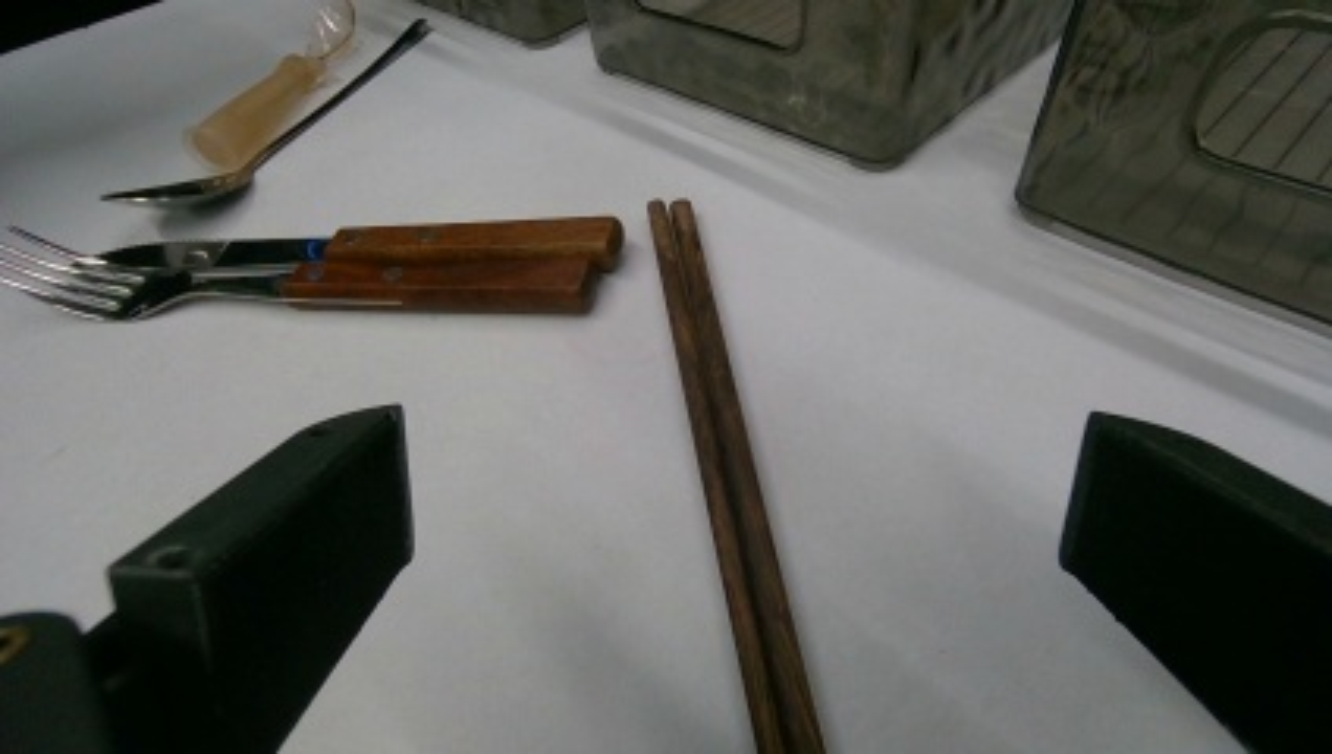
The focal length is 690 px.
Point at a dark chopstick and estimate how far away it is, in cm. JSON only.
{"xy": [783, 717], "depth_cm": 12.1}
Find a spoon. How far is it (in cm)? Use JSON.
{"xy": [202, 190], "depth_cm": 25.8}
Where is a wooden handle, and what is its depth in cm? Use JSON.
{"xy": [560, 237], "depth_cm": 20.1}
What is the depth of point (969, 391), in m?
0.161
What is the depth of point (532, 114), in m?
0.277
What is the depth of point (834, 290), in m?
0.189
